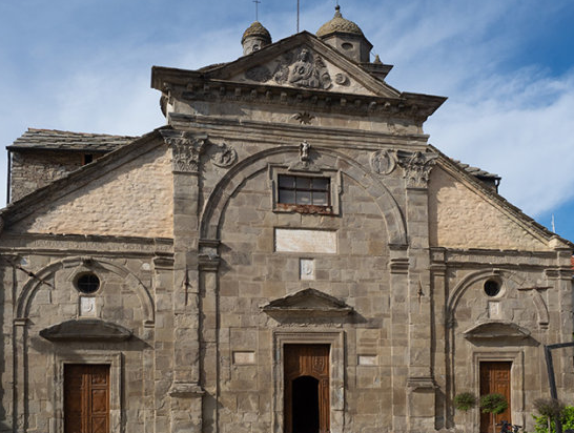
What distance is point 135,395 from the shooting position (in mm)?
19612

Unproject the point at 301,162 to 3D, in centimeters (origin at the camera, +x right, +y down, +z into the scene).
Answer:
(42, -159, 2196)

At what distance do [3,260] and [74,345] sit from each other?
288 centimetres

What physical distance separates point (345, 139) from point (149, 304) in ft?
24.8

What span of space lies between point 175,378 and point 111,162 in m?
6.19

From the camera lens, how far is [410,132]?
23.0 m

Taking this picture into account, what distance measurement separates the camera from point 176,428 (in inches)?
767

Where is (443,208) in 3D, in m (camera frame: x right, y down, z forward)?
(4.79, -0.24, 22.93)

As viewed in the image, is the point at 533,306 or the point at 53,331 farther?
the point at 533,306

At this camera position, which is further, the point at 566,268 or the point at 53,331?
the point at 566,268

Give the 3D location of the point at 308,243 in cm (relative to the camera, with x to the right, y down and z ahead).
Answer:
(62, 78, 2151)

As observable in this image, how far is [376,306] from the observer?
21.7 metres

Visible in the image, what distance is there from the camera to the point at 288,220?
70.6 feet

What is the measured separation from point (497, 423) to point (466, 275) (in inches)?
172

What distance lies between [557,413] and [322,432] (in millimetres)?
7022

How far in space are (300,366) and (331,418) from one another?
1717 mm

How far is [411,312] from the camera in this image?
71.3ft

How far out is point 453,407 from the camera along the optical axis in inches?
855

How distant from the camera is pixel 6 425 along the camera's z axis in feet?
61.3

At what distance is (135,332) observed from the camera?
1982cm
